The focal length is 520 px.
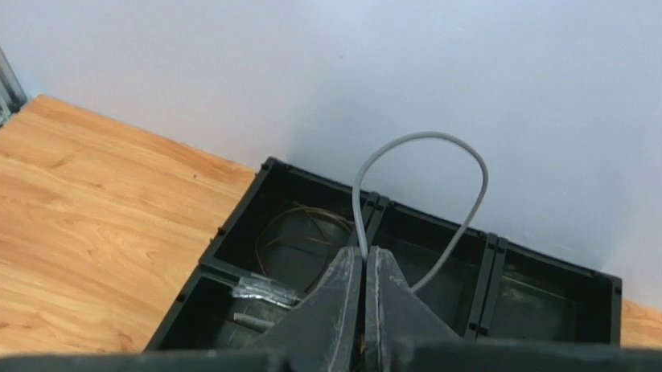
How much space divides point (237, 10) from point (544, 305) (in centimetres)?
42.2

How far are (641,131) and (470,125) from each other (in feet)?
0.445

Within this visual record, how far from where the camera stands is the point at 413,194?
553mm

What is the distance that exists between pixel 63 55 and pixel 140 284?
28.1cm

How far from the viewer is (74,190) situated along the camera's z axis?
0.590 meters

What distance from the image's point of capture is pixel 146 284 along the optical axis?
20.64 inches

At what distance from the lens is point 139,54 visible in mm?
557

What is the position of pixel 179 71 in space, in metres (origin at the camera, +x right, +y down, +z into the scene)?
(-0.156, -0.119, 0.552)

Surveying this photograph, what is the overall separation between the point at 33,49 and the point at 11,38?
2.8cm

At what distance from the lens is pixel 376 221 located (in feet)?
1.623

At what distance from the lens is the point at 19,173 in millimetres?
602

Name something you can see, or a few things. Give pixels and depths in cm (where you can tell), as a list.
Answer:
- thin coiled wire [295,232]
- black tray [554,278]: 52.8 cm
- pale grey cable [437,135]

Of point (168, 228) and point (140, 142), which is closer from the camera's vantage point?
point (168, 228)

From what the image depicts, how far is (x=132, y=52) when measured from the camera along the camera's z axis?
1.834 ft

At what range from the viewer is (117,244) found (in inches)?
21.67

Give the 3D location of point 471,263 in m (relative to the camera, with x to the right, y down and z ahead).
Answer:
(0.153, 0.084, 0.551)

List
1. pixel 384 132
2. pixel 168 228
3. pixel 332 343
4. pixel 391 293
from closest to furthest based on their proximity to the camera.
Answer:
pixel 332 343 < pixel 391 293 < pixel 384 132 < pixel 168 228

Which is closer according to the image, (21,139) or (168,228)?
(168,228)
